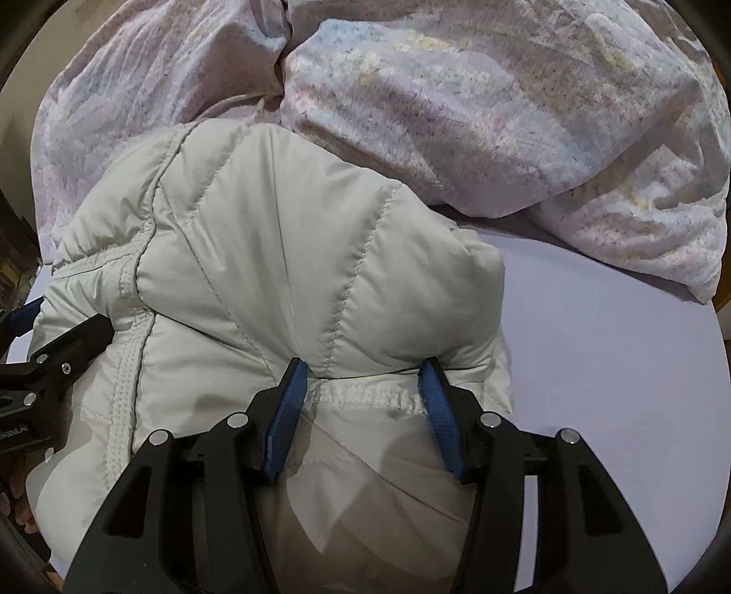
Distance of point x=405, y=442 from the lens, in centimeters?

approx. 8.5 cm

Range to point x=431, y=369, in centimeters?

approx. 9.6 cm

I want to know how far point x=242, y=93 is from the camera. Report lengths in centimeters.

approx. 18.8 cm

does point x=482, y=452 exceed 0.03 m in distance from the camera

yes

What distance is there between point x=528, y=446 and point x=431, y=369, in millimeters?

approx. 45 mm

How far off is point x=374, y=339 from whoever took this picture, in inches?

approx. 3.8 in

